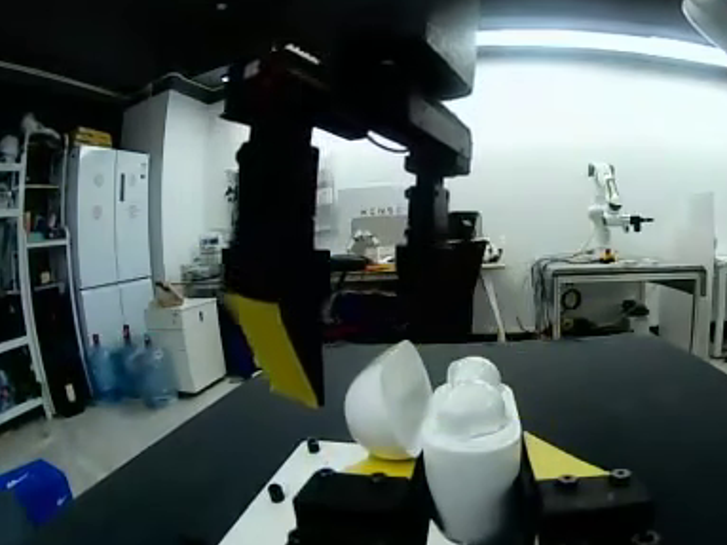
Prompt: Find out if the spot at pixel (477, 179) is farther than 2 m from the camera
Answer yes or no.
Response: yes

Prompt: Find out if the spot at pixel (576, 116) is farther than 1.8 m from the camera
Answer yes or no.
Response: yes

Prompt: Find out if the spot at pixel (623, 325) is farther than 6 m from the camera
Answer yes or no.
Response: no

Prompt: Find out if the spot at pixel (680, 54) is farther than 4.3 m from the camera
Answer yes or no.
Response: no

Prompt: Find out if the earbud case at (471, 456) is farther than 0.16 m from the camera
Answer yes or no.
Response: no

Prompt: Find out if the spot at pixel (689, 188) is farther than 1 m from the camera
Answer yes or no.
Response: yes

